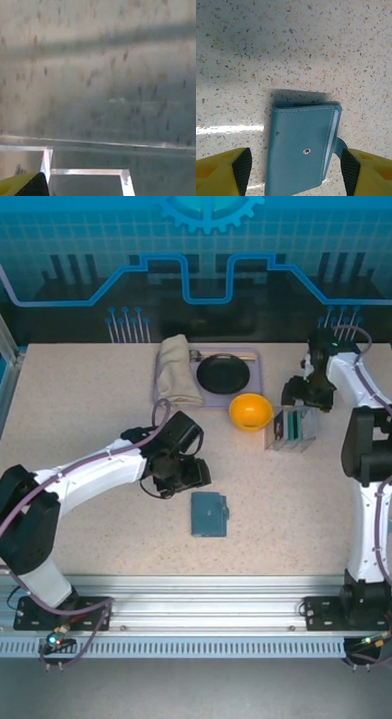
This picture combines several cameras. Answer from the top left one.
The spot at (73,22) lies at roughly 13 cm from the camera.
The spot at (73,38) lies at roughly 13 cm from the camera.
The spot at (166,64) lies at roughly 12 cm from the camera.
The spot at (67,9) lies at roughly 13 cm from the camera.
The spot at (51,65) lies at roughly 14 cm from the camera.
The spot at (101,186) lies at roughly 15 cm from the camera.
